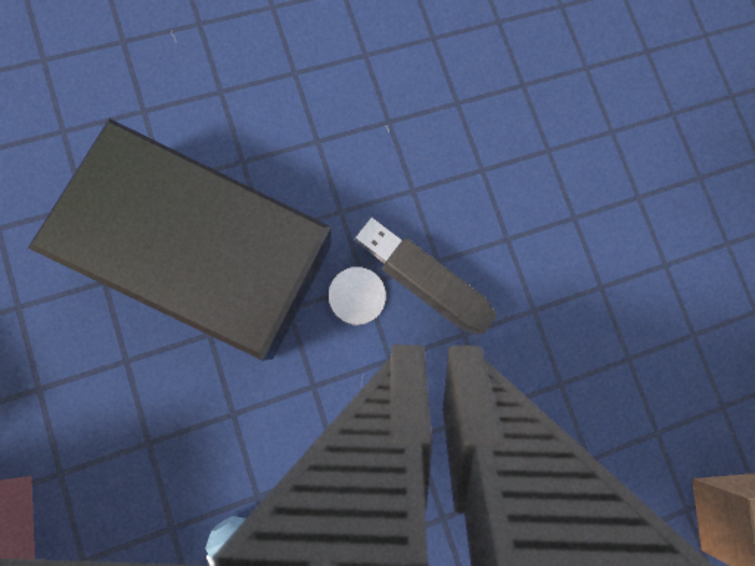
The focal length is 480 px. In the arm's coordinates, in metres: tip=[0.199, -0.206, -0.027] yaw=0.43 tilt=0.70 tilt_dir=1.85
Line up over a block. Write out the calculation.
Block: pixel (185, 240)
Going straight down, the gripper lands at: (403, 370)
Gap right in the picture ~ -0.061 m
Gap up in the picture ~ 0.032 m
Picture right, in the arm's axes = (cos(yaw), sin(yaw)) = (cos(0.43), sin(0.43)) = (0.909, 0.417)
Picture up, in the arm's axes = (-sin(yaw), cos(yaw)) = (-0.417, 0.909)
Move = gap right * picture right + gap up * picture up = -0.061 * (0.909, 0.417) + 0.032 * (-0.417, 0.909) = (-0.069, 0.004) m
Target = tip + move = (0.199, -0.206) + (-0.069, 0.004) = (0.130, -0.202) m
Length of the move = sqrt((-0.069)**2 + 0.004**2) = 0.069 m
Lined up already (within 0.02 m)? 0.069 >= 0.02, so no
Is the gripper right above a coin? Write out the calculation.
Coin: pixel (357, 295)
Going straight down, the gripper lands at: (403, 370)
Gap right in the picture ~ -0.016 m
Gap up in the picture ~ 0.023 m
Picture right, in the arm's axes = (cos(yaw), sin(yaw)) = (cos(0.43), sin(0.43)) = (0.909, 0.417)
Picture up, in the arm's axes = (-sin(yaw), cos(yaw)) = (-0.417, 0.909)
Move = gap right * picture right + gap up * picture up = -0.016 * (0.909, 0.417) + 0.023 * (-0.417, 0.909) = (-0.024, 0.014) m
Target = tip + move = (0.199, -0.206) + (-0.024, 0.014) = (0.175, -0.192) m
Length of the move = sqrt((-0.024)**2 + 0.014**2) = 0.028 m
Lined up (within 0.02 m)? 0.028 >= 0.02, so no
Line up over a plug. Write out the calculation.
Plug: pixel (428, 279)
Going straight down, the gripper lands at: (403, 370)
Gap right in the picture ~ 0.004 m
Gap up in the picture ~ 0.027 m
Picture right, in the arm's axes = (cos(yaw), sin(yaw)) = (cos(0.43), sin(0.43)) = (0.909, 0.417)
Picture up, in the arm's axes = (-sin(yaw), cos(yaw)) = (-0.417, 0.909)
Move = gap right * picture right + gap up * picture up = 0.004 * (0.909, 0.417) + 0.027 * (-0.417, 0.909) = (-0.008, 0.026) m
Target = tip + move = (0.199, -0.206) + (-0.008, 0.026) = (0.191, -0.180) m
Length of the move = sqrt((-0.008)**2 + 0.026**2) = 0.027 m
Lined up already (within 0.02 m)? 0.027 >= 0.02, so no
